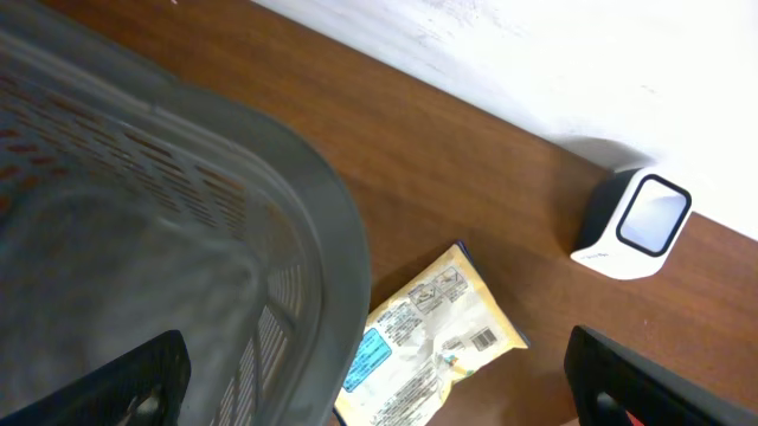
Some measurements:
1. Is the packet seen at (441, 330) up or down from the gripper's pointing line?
down
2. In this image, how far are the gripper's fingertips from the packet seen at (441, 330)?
32.4 cm
